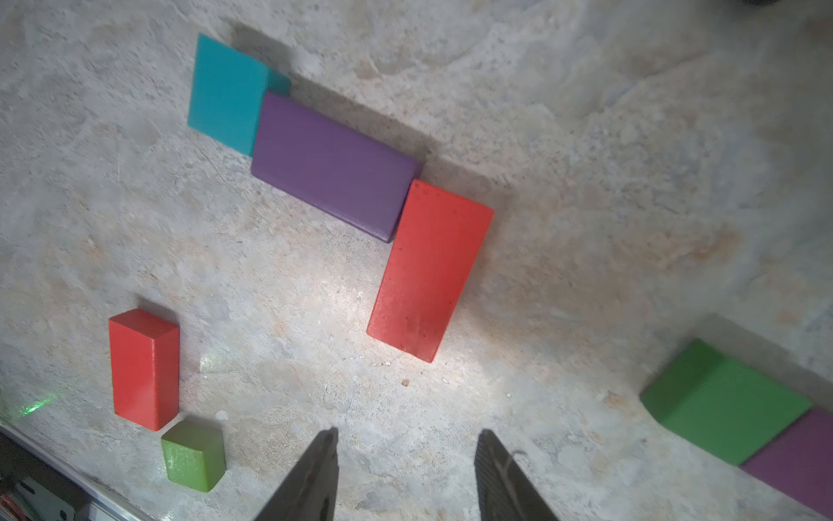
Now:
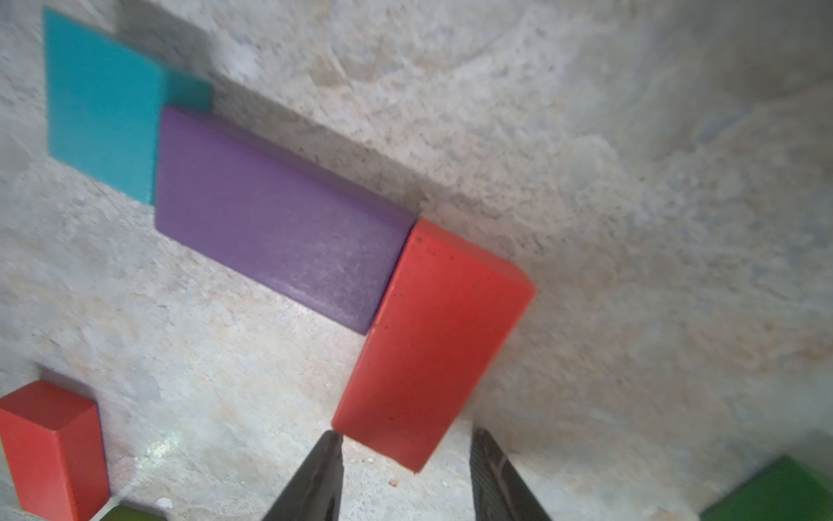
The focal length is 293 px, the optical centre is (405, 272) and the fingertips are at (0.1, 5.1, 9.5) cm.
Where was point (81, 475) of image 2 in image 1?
[161, 388]
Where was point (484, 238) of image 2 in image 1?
[469, 178]
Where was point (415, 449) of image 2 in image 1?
[426, 344]
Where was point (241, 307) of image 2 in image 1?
[297, 239]
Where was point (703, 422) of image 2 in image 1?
[633, 313]
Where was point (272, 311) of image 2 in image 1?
[319, 241]
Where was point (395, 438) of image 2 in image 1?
[412, 336]
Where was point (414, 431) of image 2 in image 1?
[424, 328]
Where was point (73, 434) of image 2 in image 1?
[161, 348]
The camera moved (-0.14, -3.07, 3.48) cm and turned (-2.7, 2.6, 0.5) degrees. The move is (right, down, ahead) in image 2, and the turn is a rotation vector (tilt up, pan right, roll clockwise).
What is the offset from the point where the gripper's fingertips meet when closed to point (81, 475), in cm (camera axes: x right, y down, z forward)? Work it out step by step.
Same point in image 1: (161, 388)
Lens distortion: small
Without the rotation = (161, 388) rotated by (2.7, -2.6, -0.5) degrees = (143, 379)
Disparity in y = 379 - 475 = -96 px
Pixels from centre = 379 - 272 = 107 px
Depth = (focal length × move down - pixels from centre × move ahead) / disparity = (293 × (-3.07) - 107 × 3.48) / (-96) = (-899.51 - 372.36) / (-96) = -1271.87 / (-96) = 13.2 cm
Right of the camera ≈ -14.7 cm
Down from the camera ≈ 8.6 cm
From the fingertips = (right, down, depth) - fingertips = (-14.7, 8.6, 13.2) - (0.1, 5.1, 9.5) = (-14.8, 3.5, 3.7) cm
Would the fingertips close on that exact spot? no
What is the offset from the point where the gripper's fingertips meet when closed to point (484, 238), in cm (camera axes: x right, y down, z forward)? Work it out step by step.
Same point in image 1: (469, 178)
Lens distortion: small, but non-square pixels can throw off triangulation
Depth ≈ 7.7 cm
Right of the camera = (x - centre x) × depth / focal length = (484 - 405) × 7.7 / 293 = 2.1 cm
Down from the camera = (y - centre y) × depth / focal length = (238 - 272) × 7.7 / 293 = -0.9 cm
From the fingertips = (right, down, depth) - fingertips = (2.1, -0.9, 7.7) - (0.1, 5.1, 9.5) = (2.0, -6.0, -1.8) cm
Would the fingertips close on that exact spot? no
